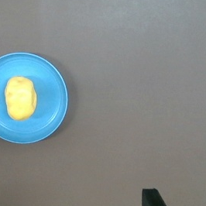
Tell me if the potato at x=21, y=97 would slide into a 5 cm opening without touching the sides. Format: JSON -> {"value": false}
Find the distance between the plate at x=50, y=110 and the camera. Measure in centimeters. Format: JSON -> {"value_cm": 65}
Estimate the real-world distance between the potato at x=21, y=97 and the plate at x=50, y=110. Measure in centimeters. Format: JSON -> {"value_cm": 8}
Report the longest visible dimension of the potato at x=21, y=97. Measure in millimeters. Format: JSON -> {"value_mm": 89}
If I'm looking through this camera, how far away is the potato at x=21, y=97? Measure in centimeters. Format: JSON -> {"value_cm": 61}
